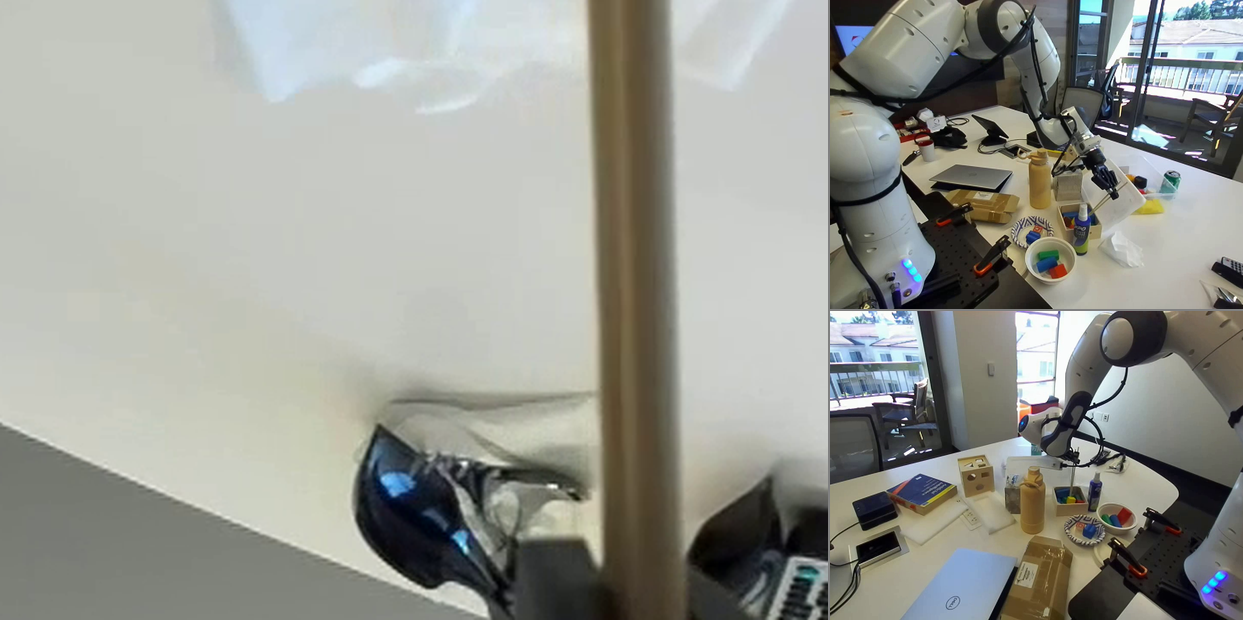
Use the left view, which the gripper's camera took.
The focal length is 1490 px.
### Could you tell me how far apart the point at (782,74) and the point at (646,480) really are? Reply in plain English.
Somewhere around 0.217 m.

### At what distance from the camera does the point at (81,435) appear? Reply in plain English.
Around 0.687 m.

### Estimate how far from the lens the point at (631,149) is. Reply in plain English.
0.145 m.

### For my depth test, please say which of the point at (152,308) and the point at (782,74) is the farther object. Reply in plain English.
That would be the point at (152,308).

### Say the depth of the point at (646,480). Reply in plain English.
Close to 0.146 m.

### Checking: how far is the point at (415,147) from my camera right now? Reply in plain English.
The depth is 0.407 m.

### Please tell me the depth of the point at (147,39) as seen from the camera. Reply in plain English.
0.397 m, roughly.

